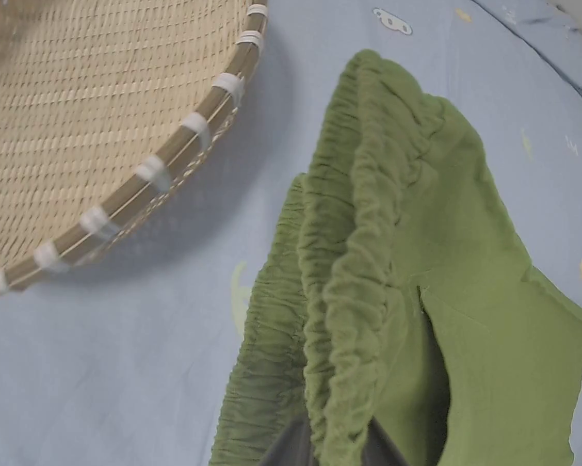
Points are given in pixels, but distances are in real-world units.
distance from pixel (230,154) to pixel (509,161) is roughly 0.319 m
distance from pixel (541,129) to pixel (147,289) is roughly 0.548 m
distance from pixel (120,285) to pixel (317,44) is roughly 0.257 m
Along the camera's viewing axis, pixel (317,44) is 0.231 m out.
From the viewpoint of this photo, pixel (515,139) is 0.278 m away.
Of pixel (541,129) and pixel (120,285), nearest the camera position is pixel (120,285).
